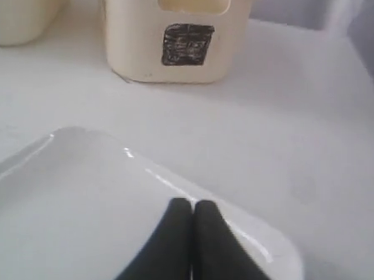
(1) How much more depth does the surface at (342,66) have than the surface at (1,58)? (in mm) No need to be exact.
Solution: 129 mm
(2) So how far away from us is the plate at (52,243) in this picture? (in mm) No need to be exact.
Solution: 311 mm
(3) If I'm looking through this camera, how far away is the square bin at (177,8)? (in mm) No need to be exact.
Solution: 477 mm
